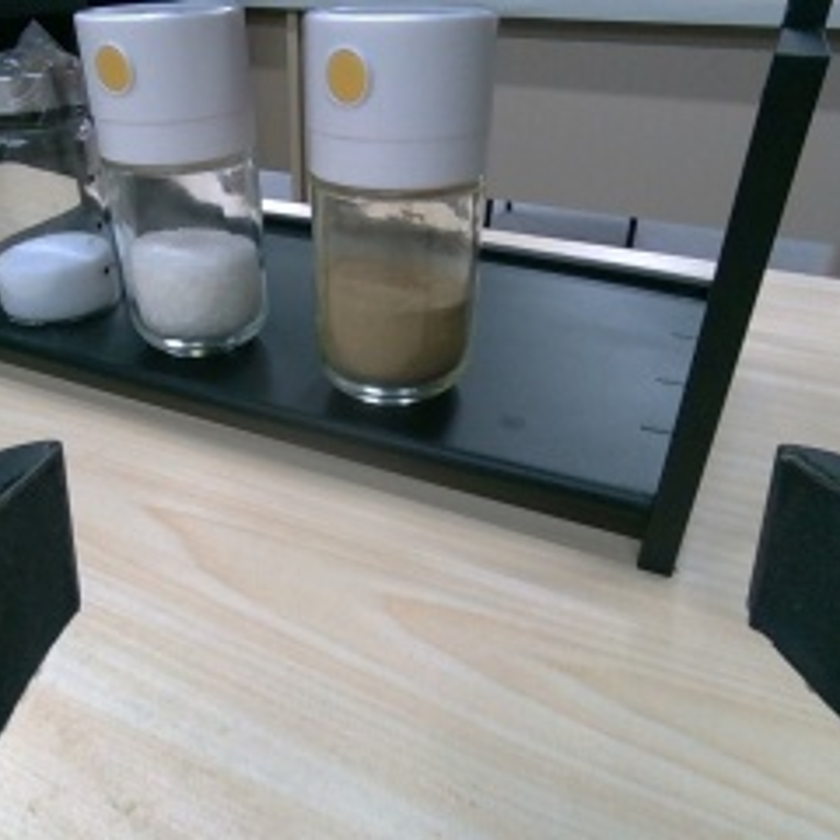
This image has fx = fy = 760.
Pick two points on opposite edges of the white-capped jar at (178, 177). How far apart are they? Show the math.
True size ≈ 5.5 cm
Endpoints: (106, 187), (252, 168)
Size in the image = √((252 - 106)² + (187 - 168)²) = 147 px
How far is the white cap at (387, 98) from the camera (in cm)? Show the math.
True size ≈ 5.6 cm
Endpoints: (306, 98), (488, 98)
Size in the image = 488 - 306 = 182 px
Depth = focal length · true size / size in the image = 760 · 5.6 / 182 = 23.4 cm
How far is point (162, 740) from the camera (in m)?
0.178
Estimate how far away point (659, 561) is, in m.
0.222
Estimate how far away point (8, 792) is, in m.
0.166
